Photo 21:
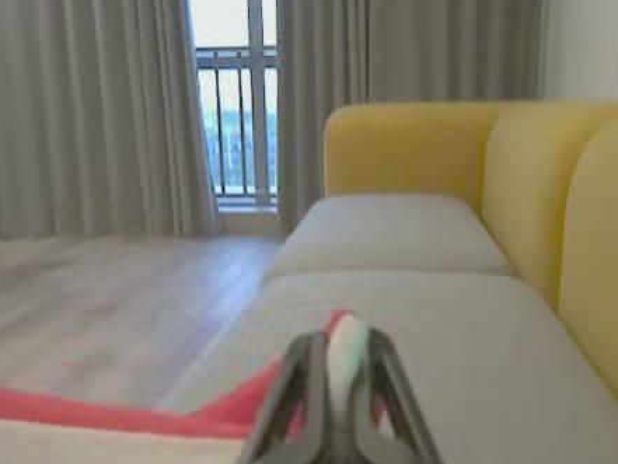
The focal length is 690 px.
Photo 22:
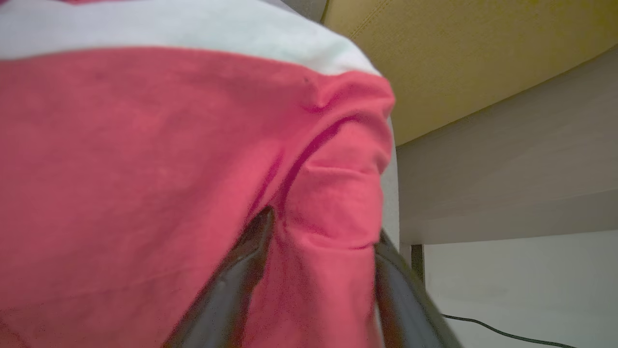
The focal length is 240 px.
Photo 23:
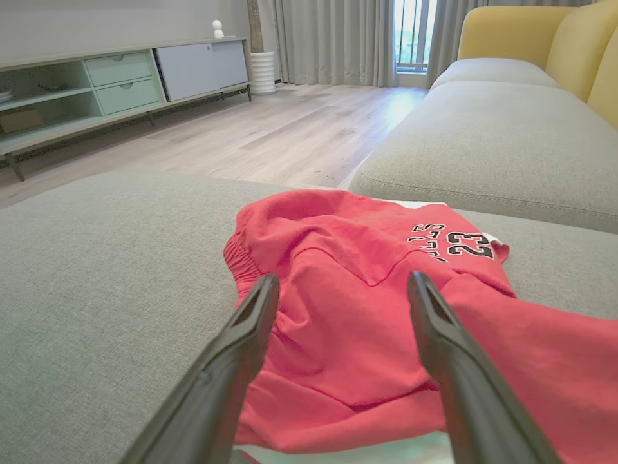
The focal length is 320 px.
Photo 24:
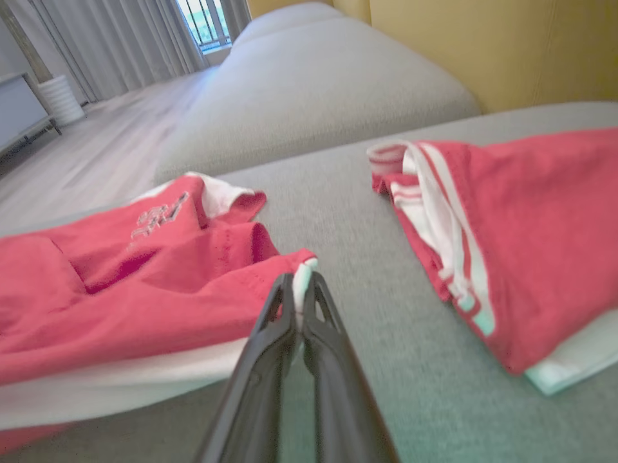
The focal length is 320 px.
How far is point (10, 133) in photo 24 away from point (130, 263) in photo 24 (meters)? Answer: 2.75 metres
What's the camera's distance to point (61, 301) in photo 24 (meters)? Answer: 0.17 metres
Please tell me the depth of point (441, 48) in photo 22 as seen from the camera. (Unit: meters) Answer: 0.32 metres
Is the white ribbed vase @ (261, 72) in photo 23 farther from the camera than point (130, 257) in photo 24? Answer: yes
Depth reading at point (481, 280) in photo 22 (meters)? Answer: 0.61 metres
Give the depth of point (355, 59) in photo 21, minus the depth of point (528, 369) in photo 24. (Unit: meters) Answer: 3.25 metres
